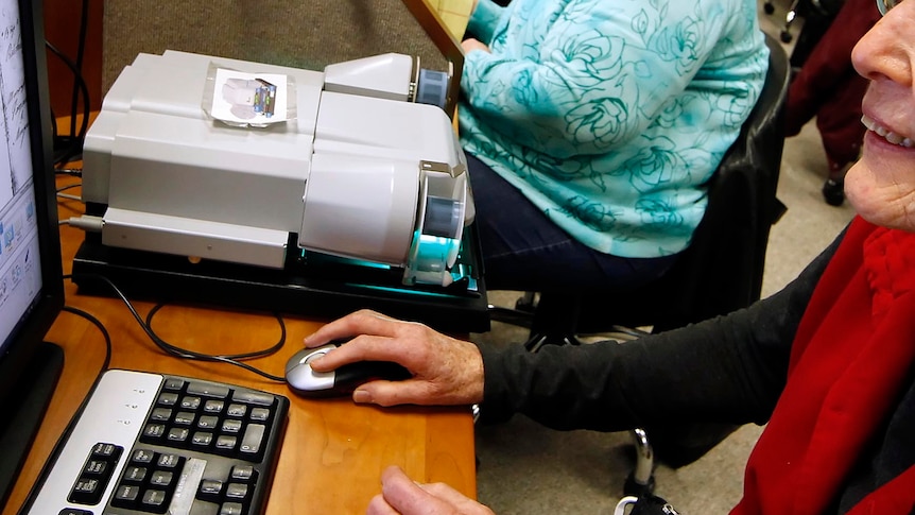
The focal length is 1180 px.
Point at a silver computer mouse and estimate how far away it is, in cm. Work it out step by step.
Position in the image: (337, 376)
Edges: (286, 374), (409, 373)
Apparent span = √((409 − 286)² + (374 − 373)²) = 123 px
Real span ≈ 10.8 cm
Depth = focal length × real span / apparent span = 1180 × 10.8 / 123 = 103.6 cm
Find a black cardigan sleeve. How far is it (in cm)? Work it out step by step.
Position in the image: (658, 372)
Edges: (483, 407), (792, 340)
Apparent span = √((792 − 483)² + (407 − 340)²) = 316 px
Real span ≈ 32.0 cm
Depth = focal length × real span / apparent span = 1180 × 32.0 / 316 = 119.5 cm
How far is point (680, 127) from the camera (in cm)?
152.2
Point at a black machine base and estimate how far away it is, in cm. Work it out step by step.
Position in the image: (276, 289)
Edges: (75, 267), (486, 308)
Apparent span = √((486 − 75)² + (308 − 267)²) = 413 px
Real span ≈ 38.8 cm
Depth = focal length × real span / apparent span = 1180 × 38.8 / 413 = 110.9 cm
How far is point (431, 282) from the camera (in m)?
1.12
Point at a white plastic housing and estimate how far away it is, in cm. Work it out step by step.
Position in the image: (271, 166)
Edges: (86, 159), (465, 175)
Apparent span = √((465 − 86)² + (175 − 159)²) = 379 px
Real span ≈ 34.5 cm
Depth = focal length × real span / apparent span = 1180 × 34.5 / 379 = 107.4 cm
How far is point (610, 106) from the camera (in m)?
1.42
